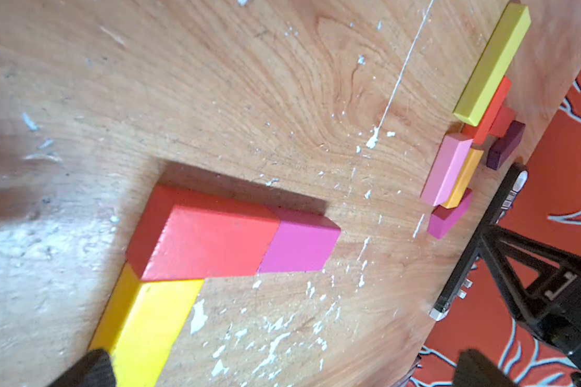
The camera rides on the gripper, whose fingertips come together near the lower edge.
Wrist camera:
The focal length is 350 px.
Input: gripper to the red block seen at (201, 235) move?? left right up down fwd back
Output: Left by 3.1 cm, up by 0.6 cm and forward by 4.6 cm
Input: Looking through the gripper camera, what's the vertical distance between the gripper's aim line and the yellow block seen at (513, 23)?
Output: Up by 5.9 cm
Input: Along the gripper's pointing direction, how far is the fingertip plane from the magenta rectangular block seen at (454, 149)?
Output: 20.7 cm
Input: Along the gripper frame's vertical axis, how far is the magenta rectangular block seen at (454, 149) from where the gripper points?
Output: Down by 3.1 cm
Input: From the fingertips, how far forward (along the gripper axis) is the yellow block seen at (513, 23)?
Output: 22.6 cm
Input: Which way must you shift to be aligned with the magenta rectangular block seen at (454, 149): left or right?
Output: Right
